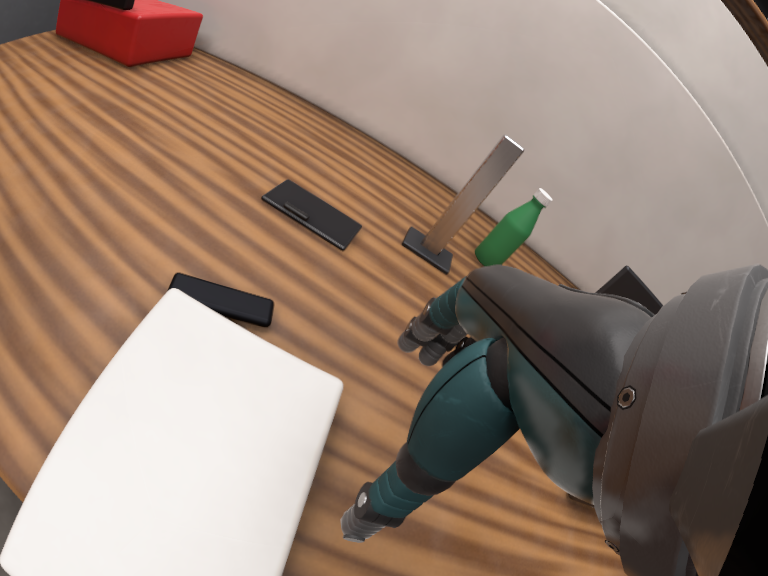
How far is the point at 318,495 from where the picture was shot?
0.241m

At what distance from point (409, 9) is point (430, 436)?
800 millimetres

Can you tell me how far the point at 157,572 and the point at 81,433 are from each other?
0.338ft

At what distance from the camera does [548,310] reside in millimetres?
74

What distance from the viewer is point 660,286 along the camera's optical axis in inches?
29.47

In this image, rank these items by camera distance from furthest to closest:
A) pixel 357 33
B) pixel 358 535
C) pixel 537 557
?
pixel 357 33 → pixel 537 557 → pixel 358 535

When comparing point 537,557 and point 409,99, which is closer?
point 537,557

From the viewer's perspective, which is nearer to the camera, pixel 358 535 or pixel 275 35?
pixel 358 535

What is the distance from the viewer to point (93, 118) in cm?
36.1

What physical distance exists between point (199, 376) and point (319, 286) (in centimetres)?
19.3

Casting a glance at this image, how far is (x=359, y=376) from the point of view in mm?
340

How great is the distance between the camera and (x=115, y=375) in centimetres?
18.6

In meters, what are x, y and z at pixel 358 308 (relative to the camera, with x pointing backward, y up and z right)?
(-0.401, -0.024, -0.030)

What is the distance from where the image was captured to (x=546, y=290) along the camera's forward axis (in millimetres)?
88

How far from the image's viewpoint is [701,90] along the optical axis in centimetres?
45.5

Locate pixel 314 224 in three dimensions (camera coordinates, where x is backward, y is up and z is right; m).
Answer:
(-0.447, 0.086, -0.094)

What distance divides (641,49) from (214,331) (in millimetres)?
906

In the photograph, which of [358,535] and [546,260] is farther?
[546,260]

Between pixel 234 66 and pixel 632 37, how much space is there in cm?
98.6

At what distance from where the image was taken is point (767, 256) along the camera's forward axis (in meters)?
0.546

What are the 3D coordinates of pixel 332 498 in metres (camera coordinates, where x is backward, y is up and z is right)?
(-0.244, -0.176, -0.043)

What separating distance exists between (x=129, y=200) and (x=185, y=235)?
0.314 feet

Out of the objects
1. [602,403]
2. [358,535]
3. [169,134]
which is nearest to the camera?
[602,403]
